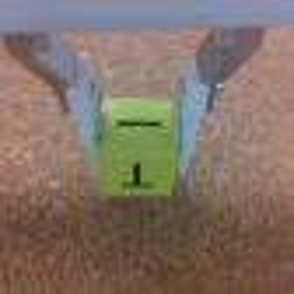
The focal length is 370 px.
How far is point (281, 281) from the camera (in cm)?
18.8
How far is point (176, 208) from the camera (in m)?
0.206
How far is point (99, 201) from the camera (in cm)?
20.3
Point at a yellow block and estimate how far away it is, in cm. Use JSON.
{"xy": [138, 152], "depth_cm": 17.2}
